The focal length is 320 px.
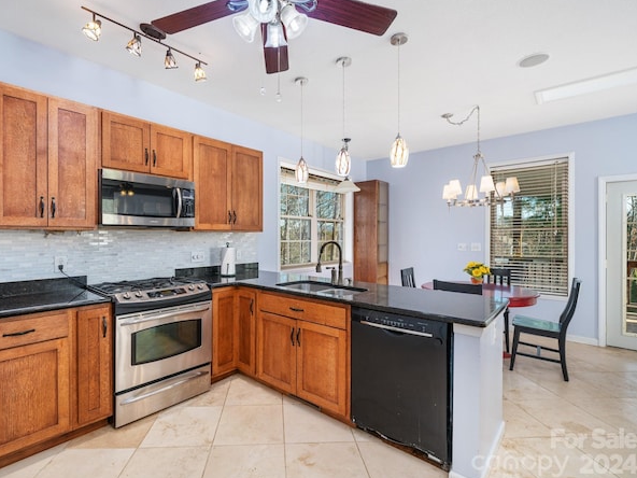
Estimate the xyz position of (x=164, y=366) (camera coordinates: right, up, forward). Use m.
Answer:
(-1.18, -0.98, 2.46)

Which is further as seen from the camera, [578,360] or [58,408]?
[578,360]

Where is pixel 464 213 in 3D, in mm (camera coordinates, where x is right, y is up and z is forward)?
(2250, 393, 4927)

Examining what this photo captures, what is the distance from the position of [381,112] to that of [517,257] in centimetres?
289

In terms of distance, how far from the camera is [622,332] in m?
3.89

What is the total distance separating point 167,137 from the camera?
2791 mm

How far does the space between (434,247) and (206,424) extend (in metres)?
4.17

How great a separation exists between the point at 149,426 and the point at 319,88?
10.3 feet

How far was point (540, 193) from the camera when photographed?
4.40 meters

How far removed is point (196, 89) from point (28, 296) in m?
2.25

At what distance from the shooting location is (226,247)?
361cm

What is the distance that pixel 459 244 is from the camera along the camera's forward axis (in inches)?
196

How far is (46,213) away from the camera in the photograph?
217cm

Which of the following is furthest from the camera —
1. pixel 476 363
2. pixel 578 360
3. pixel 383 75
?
pixel 578 360

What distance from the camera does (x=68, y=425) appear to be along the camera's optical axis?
2049mm

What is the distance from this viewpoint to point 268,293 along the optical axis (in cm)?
274

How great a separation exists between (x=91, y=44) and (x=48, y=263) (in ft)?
5.52

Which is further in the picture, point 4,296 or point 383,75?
point 383,75

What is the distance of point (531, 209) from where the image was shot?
449cm

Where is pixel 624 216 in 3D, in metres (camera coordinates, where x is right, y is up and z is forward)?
(3.68, 0.27, 3.84)

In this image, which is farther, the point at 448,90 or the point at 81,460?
the point at 448,90

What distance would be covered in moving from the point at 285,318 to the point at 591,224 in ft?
13.3

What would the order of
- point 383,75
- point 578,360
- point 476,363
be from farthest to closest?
point 578,360, point 383,75, point 476,363
